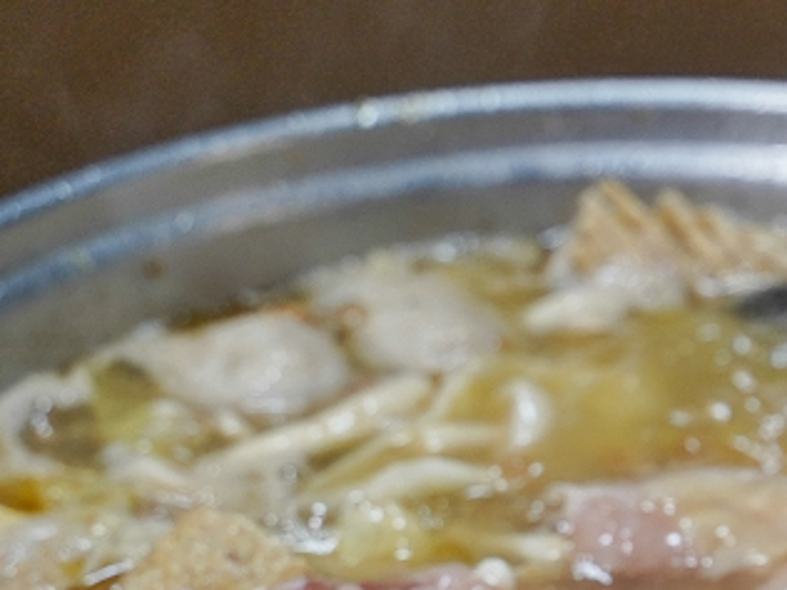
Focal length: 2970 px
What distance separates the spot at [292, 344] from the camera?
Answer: The spot at [292, 344] sits about 55.5 cm away.
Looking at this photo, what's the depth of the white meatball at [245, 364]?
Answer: Depth: 55.0 cm.
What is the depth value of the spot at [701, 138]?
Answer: I'd estimate 59.3 cm.
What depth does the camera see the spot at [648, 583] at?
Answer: I'd estimate 50.2 cm.
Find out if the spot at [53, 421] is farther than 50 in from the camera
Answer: no
